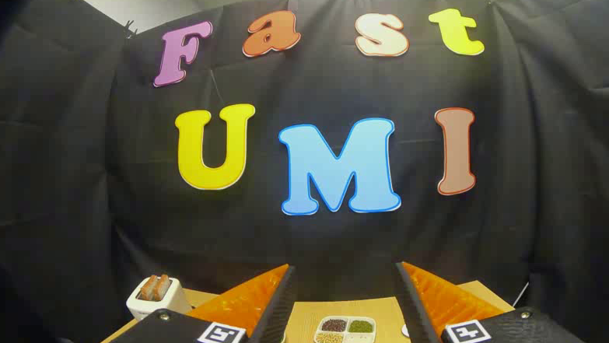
Query: how far away is the white toaster located at (158, 297) from the small divided dish located at (344, 333)
In cm, please. Return JSON.
Result: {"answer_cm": 47.2}
Query: how far away is point (306, 101) from point (512, 201)
In cm, please. Return JSON.
Result: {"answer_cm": 79.2}
Query: how far away is point (418, 68) from point (218, 102)
In cm, please. Return JSON.
Result: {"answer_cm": 66.7}
Query: how far away is point (203, 276) from point (442, 257)
In cm, please. Return JSON.
Result: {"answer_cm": 87.4}
Query: Could you estimate how far the white toaster located at (158, 297) is from the camera in cm? Return JSON.
Result: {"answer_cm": 46.6}
Query: How far from the camera would you say point (203, 276) is in cm? Return JSON.
Result: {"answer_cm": 82.7}
